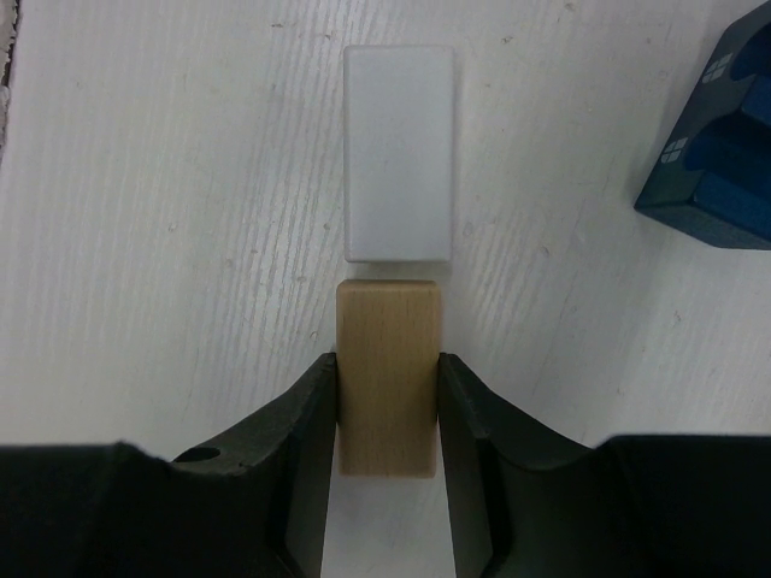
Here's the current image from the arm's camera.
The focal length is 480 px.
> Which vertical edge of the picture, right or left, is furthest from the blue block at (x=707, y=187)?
left
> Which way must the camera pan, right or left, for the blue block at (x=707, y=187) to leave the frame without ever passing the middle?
left
